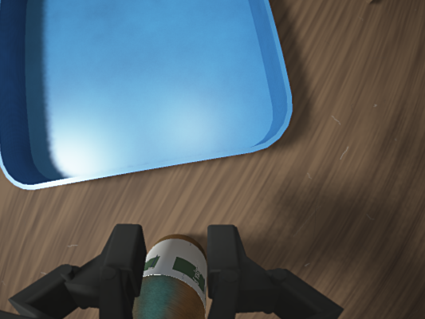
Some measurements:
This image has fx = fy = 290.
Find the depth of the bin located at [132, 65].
9.3 inches
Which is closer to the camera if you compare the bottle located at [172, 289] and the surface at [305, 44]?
the bottle located at [172, 289]
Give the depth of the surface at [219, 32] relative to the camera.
9.4 inches
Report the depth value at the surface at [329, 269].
9.6 inches
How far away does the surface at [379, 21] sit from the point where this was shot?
9.6 inches
